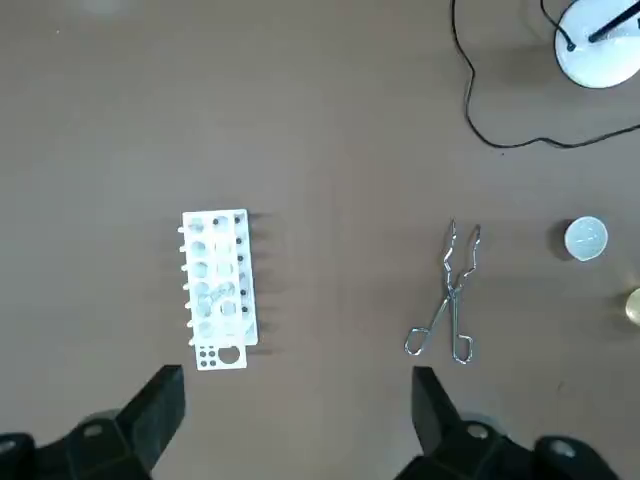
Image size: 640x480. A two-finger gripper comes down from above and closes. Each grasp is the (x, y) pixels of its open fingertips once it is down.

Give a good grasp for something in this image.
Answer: [[186, 290], [248, 285]]

